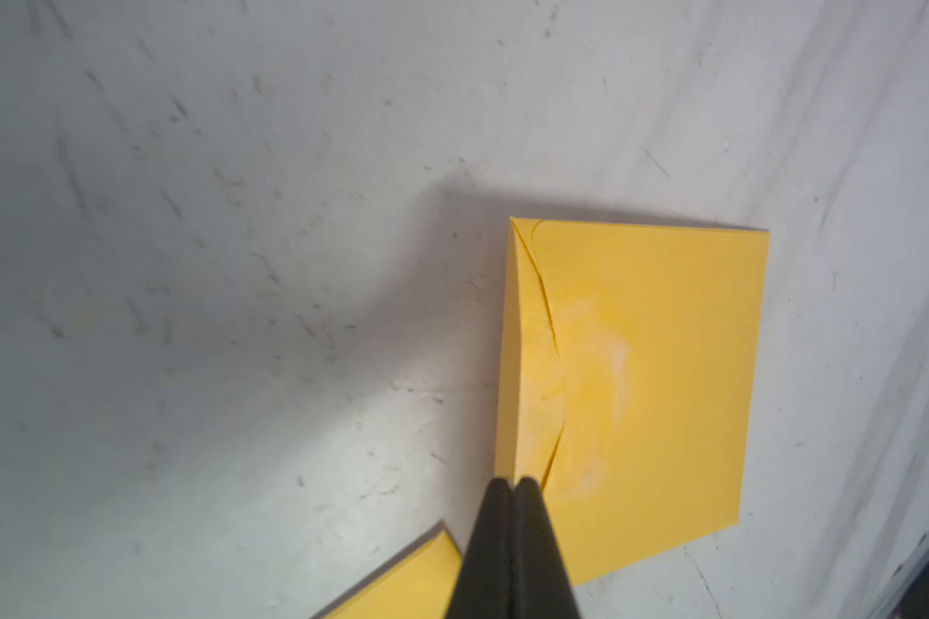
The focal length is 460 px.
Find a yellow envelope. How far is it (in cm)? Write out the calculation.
Pixel: (632, 305)
Edges: (615, 569), (639, 226)
Span in the image = sqrt((639 - 615)^2 + (569 - 226)^2) = 344 px
True span: about 9.9 cm
Depth = focal length * true span / span in the image = 460 * 9.9 / 344 = 13.2 cm
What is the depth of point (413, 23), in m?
0.123
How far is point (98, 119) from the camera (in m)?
0.103
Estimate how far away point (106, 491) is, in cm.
11.1
